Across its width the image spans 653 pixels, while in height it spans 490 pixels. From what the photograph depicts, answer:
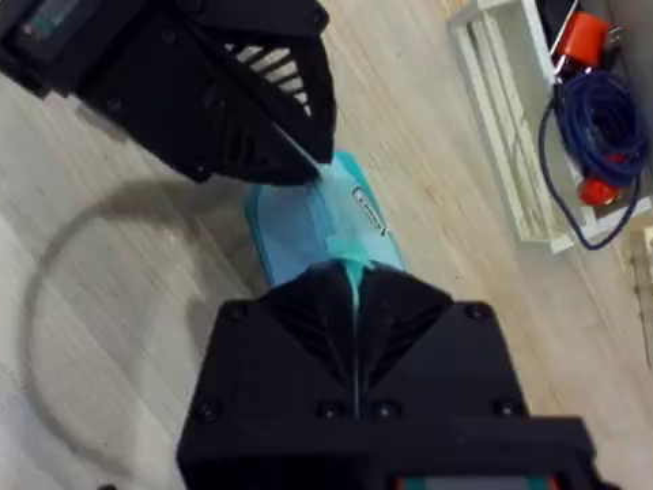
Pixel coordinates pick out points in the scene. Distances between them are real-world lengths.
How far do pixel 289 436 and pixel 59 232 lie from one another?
0.795 ft

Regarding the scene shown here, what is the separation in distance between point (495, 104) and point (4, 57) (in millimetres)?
308

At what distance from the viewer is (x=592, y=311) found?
1.323ft

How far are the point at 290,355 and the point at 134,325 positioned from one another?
0.662ft

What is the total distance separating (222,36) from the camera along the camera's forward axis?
18.5 cm

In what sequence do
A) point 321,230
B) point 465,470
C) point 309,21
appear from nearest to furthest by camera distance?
1. point 465,470
2. point 309,21
3. point 321,230

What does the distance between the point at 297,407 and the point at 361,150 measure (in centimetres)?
24.4

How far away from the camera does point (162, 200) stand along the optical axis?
12.43 inches

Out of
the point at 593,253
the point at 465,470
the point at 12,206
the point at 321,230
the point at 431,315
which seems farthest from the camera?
the point at 593,253

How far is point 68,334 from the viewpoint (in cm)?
30.7

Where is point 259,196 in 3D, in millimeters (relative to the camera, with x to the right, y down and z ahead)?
(-34, -25, 256)

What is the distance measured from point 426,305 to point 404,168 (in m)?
0.200

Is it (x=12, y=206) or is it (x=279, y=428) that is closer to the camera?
(x=279, y=428)

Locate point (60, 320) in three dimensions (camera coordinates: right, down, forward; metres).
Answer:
(-0.158, 0.045, 0.305)

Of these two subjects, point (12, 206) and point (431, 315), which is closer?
point (431, 315)

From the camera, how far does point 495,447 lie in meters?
0.106

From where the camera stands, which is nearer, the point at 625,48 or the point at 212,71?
the point at 212,71

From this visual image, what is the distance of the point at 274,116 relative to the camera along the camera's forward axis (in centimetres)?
21.1

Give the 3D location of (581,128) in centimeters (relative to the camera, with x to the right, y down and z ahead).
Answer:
(17.4, -7.9, 32.9)

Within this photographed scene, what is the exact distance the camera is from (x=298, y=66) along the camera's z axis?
0.204 m

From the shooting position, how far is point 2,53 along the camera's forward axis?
0.145m

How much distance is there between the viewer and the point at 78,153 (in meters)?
0.303

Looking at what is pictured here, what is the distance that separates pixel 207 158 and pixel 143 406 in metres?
0.199
